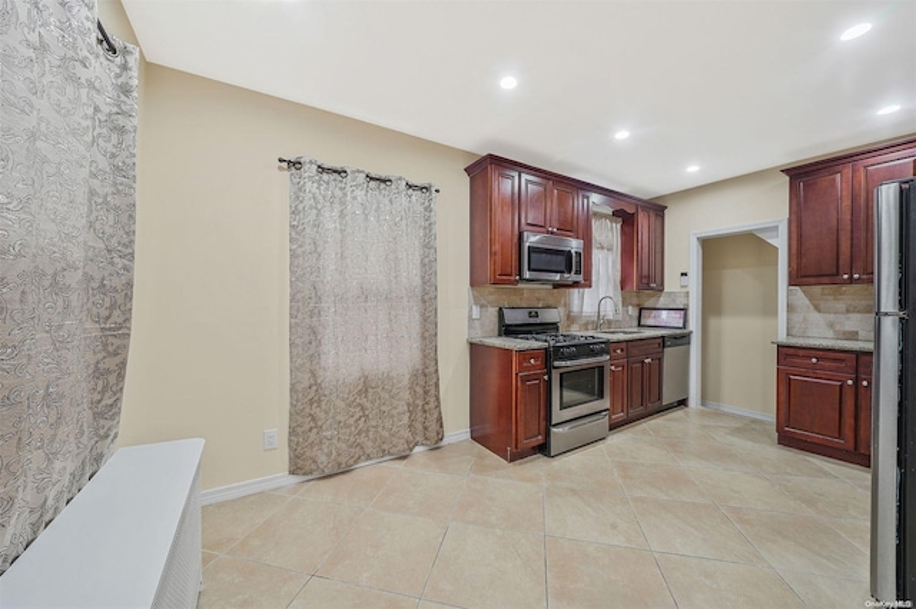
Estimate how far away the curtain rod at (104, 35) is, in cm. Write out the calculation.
Edge pixels: (96, 21), (117, 55)
True span ≈ 15.0 cm
Span in pixels = √((117 - 96)² + (55 - 21)²) = 40 px
Focal length ≈ 340 px
Distance from the camera = focal length · true span / span in pixels = 340 · 15.0 / 40 = 127.5 cm
